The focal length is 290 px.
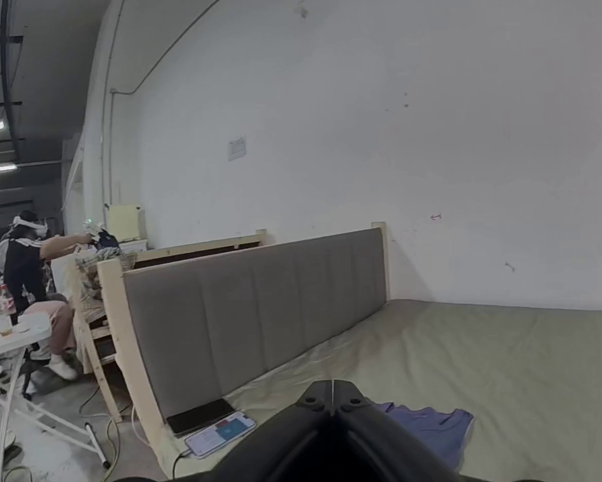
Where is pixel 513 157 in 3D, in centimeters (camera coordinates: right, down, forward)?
(84.9, -35.6, 94.7)

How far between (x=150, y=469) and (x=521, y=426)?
138.5cm

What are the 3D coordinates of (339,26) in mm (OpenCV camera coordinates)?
(186, -1249, 1396)

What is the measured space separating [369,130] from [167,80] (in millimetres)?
2669

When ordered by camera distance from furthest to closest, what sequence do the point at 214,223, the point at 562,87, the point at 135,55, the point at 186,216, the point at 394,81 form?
the point at 135,55, the point at 186,216, the point at 214,223, the point at 394,81, the point at 562,87

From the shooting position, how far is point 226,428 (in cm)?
51.5

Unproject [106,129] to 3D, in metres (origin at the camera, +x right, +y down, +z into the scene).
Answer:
(-2.892, -1.657, 3.532)

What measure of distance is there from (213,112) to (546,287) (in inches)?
99.61

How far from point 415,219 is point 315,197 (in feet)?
1.96

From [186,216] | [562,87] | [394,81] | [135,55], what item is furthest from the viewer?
[135,55]

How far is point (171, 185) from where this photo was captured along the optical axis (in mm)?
2830

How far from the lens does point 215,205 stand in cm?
231.3

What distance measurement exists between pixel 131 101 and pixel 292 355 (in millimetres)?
4533

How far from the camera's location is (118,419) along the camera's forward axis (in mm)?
1228

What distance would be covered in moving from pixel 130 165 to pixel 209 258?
13.036 ft

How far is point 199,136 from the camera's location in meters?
2.41

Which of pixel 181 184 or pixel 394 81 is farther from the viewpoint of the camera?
pixel 181 184

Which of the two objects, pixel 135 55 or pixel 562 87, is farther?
pixel 135 55

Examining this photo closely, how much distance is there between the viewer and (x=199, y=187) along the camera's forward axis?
8.033 ft

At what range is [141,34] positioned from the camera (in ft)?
9.54

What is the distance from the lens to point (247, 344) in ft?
2.38

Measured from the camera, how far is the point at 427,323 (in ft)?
3.19

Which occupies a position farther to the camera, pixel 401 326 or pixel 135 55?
pixel 135 55
